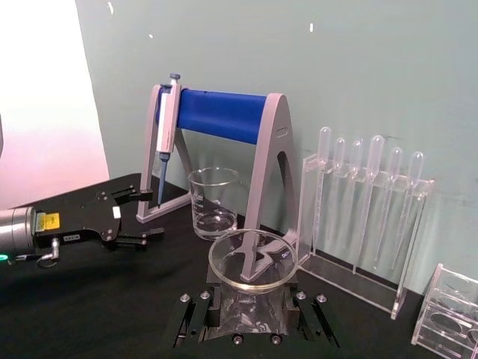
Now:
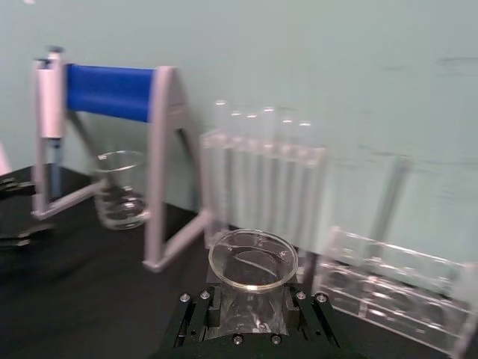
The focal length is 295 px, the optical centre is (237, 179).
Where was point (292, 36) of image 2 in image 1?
[406, 66]
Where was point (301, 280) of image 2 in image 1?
[397, 317]
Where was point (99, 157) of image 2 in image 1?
[198, 171]
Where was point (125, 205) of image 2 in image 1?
[215, 218]
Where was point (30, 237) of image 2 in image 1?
[147, 238]
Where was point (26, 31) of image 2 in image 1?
[146, 61]
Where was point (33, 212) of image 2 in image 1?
[137, 216]
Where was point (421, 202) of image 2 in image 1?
out of view
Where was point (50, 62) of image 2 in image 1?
[170, 87]
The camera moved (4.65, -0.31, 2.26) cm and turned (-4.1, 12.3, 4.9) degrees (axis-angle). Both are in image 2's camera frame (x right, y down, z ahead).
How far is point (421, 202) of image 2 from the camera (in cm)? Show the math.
In image 1: out of view, so can't triangulate
Depth by eye ≈ 34.9 cm
